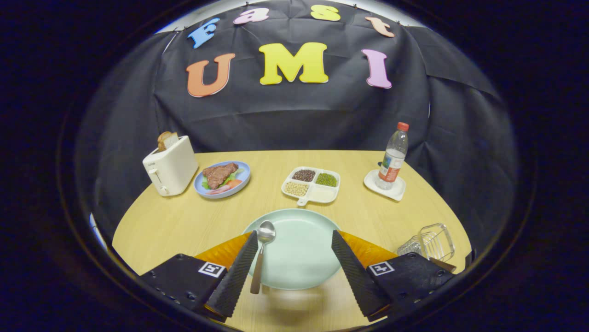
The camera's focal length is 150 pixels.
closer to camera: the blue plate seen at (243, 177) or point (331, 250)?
Point (331, 250).
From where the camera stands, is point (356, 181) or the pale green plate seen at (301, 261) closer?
The pale green plate seen at (301, 261).
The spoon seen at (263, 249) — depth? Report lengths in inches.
About 9.5in.
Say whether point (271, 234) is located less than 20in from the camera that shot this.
Yes.
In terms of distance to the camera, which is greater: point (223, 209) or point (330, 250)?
Point (223, 209).
